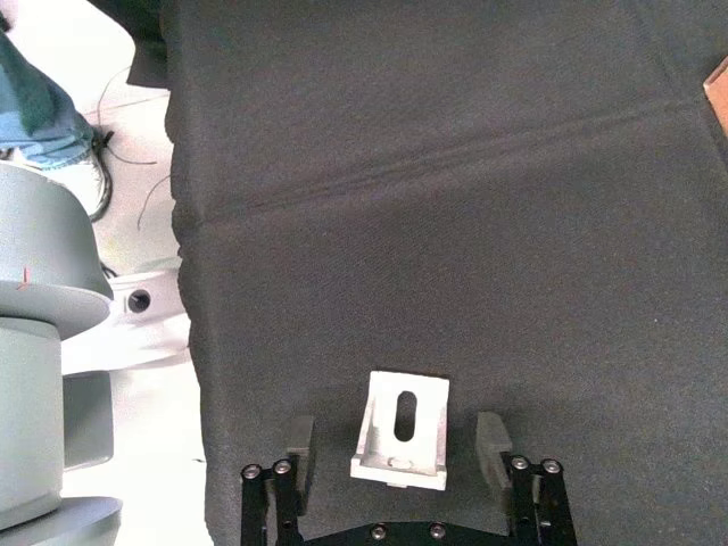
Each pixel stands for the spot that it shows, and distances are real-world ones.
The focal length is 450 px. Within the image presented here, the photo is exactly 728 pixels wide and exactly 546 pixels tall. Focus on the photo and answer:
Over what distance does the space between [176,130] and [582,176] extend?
0.727 ft

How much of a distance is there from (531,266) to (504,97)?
0.091 metres

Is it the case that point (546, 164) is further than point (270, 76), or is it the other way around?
point (270, 76)

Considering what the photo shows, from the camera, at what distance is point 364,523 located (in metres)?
0.196

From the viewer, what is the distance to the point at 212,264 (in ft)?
0.759

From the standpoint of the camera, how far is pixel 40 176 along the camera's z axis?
0.252 meters

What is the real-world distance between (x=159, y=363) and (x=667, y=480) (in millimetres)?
506

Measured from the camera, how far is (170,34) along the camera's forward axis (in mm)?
271

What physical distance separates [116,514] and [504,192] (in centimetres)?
27.0

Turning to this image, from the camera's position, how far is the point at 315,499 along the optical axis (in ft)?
0.658

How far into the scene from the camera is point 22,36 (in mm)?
1218

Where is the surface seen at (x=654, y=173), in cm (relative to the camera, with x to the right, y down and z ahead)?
(14.1, -4.9, 21.5)

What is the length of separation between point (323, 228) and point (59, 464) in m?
0.233

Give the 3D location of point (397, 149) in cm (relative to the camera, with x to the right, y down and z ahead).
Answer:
(1.8, -6.5, 23.2)

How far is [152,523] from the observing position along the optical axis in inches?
19.77

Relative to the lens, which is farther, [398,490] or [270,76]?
[270,76]

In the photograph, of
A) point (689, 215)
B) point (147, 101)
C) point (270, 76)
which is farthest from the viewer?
point (147, 101)

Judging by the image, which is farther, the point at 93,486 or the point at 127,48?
the point at 127,48

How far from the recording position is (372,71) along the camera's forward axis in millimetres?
244

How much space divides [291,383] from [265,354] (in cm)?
1.9

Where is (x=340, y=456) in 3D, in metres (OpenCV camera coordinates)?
(-0.010, 0.083, 0.203)

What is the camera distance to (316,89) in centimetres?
24.5

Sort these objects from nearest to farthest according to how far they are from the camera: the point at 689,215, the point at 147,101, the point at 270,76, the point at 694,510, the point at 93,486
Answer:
1. the point at 694,510
2. the point at 689,215
3. the point at 270,76
4. the point at 93,486
5. the point at 147,101
